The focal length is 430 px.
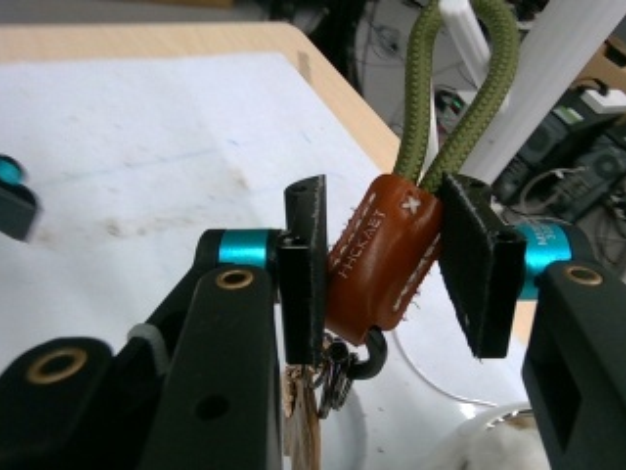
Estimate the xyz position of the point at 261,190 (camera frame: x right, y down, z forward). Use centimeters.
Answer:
(-4.0, -3.5, 34.3)

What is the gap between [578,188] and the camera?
1.433 meters

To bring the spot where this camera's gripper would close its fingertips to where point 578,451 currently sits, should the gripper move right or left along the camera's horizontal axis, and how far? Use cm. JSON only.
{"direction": "right", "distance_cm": 2.0}

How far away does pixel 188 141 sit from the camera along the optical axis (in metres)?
0.357

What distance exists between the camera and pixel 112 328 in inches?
9.83

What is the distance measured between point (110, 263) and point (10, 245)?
55mm

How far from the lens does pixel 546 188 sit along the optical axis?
1.499 metres

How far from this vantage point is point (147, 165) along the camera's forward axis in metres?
0.330

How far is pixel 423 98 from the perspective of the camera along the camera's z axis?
0.111m

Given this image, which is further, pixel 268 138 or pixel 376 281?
pixel 268 138

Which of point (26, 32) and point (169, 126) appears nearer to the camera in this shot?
point (169, 126)

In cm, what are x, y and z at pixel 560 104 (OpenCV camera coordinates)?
(81.7, -43.1, 133.1)

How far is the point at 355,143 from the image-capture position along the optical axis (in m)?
0.412

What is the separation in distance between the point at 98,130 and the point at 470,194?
325mm

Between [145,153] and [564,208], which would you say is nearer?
[145,153]

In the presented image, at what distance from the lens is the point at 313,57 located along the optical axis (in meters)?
0.511

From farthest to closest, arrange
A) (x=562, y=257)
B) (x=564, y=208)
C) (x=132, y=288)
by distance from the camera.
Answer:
(x=564, y=208) > (x=132, y=288) > (x=562, y=257)

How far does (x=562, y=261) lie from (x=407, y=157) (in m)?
0.047

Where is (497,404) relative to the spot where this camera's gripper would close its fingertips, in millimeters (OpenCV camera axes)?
(99, 102, 150)

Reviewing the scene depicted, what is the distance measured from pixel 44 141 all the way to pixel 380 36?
7.286ft

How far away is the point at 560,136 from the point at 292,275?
1.454m

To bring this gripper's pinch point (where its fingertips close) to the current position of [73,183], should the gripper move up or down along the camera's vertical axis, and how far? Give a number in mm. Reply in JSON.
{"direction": "up", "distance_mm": 42}

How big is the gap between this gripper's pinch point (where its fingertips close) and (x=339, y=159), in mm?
291

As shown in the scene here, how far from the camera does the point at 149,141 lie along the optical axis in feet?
1.135

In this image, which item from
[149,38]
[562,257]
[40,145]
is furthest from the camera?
[149,38]

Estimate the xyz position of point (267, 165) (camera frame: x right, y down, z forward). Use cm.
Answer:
(-3.8, -5.9, 36.3)

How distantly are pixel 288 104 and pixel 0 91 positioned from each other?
228 millimetres
